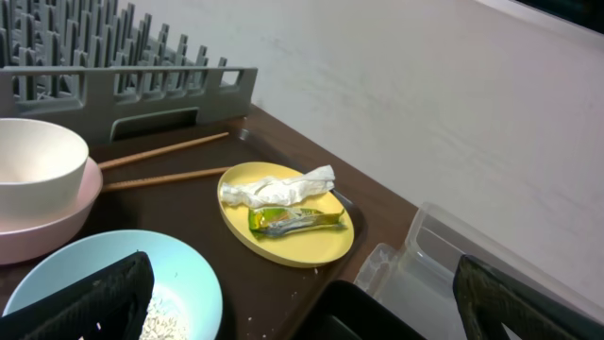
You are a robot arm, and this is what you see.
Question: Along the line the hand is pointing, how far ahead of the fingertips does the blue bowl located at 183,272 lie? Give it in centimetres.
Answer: about 12.1 cm

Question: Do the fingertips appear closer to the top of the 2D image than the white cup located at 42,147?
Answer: no

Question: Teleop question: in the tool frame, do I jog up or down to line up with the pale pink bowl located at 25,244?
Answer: down

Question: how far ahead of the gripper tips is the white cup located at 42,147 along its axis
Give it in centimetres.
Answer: about 18.6 cm

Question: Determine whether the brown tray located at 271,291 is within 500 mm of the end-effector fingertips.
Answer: yes

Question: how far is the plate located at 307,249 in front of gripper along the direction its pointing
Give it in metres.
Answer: about 0.218 m

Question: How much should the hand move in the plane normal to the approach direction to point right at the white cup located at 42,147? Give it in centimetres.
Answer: left: 23.5 cm, then down: 2.6 cm

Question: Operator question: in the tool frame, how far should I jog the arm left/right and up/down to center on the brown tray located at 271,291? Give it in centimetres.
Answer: left: 2.8 cm, then down: 16.2 cm

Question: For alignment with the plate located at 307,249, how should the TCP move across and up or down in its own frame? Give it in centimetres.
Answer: right: 0.8 cm, then down: 16.6 cm

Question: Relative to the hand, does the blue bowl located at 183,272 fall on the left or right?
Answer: left

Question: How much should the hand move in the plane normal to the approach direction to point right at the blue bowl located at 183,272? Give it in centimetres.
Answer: left: 9.6 cm, then down: 11.2 cm

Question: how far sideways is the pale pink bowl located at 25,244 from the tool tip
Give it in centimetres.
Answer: left: 19.4 cm

